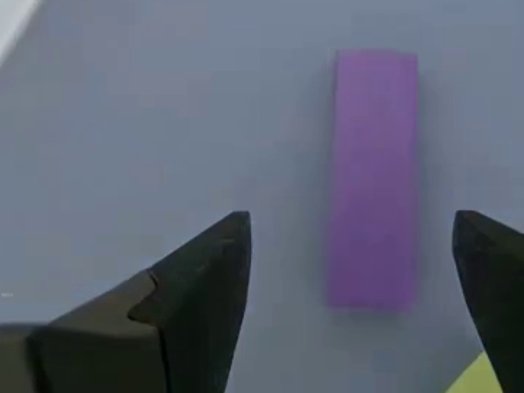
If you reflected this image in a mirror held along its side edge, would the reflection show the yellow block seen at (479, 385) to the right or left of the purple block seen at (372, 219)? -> left
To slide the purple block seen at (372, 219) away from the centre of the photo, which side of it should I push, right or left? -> left
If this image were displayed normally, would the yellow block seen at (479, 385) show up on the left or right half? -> right
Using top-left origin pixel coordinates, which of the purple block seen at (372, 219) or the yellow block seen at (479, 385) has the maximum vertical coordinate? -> the yellow block
